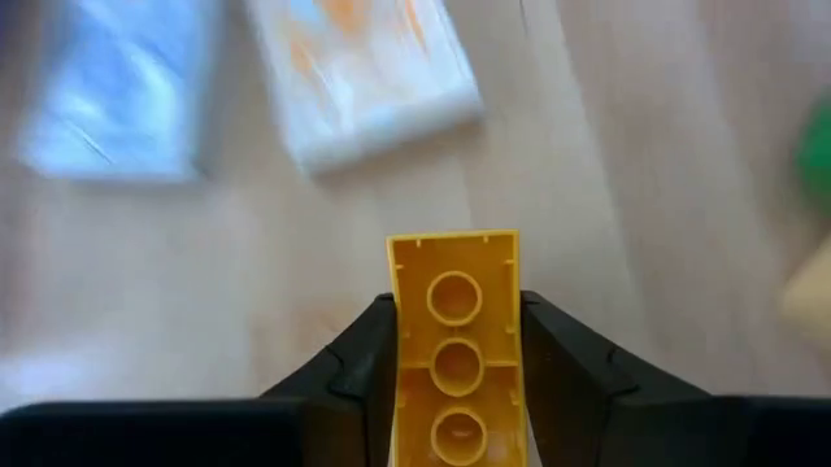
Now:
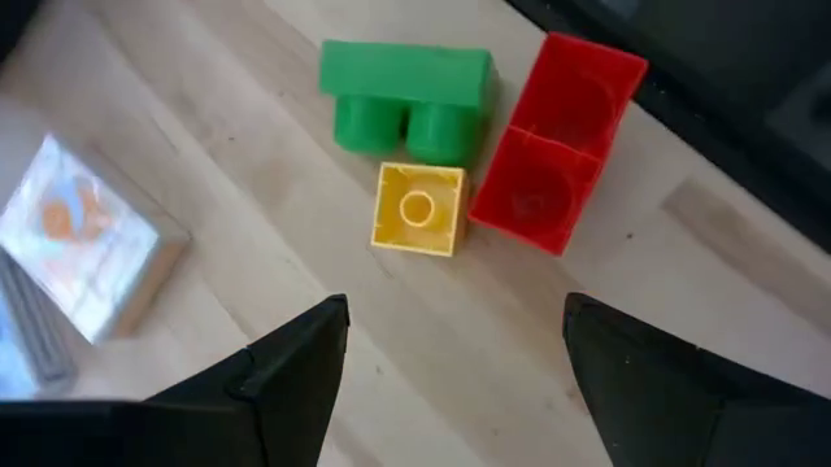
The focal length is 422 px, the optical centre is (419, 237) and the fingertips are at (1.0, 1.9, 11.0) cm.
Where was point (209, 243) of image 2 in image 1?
[500, 140]
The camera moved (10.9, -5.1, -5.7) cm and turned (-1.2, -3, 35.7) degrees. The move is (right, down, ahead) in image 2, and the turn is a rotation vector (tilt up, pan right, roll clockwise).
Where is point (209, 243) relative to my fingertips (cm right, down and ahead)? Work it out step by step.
In image 1: (500, 140)
Lens distortion: small
Corrected for the turn = (500, 140) rotated by (1.2, 3, -35.7) degrees = (446, 94)
Disparity in x = 446 - 209 = 237 px
Pixels from centre = 446 - 419 = 27 px
Depth = (focal length * move right - pixels from centre * move ahead) / disparity = (422 * 10.9 - 27 * (-5.7)) / 237 = (4599.8 - (-153.9)) / 237 = 4753.7 / 237 = 20.1 cm
Right of the camera = (x - centre x) * depth / focal length = (209 - 419) * 20.1 / 422 = -10.0 cm
Down from the camera = (y - centre y) * depth / focal length = (243 - 237) * 20.1 / 422 = 0.3 cm
Offset = (right, down, depth) - fingertips = (-10.0, 0.3, 20.1) - (1.0, 1.9, 11.0) = (-11.0, -1.6, 9.1) cm
Between the fingers? no
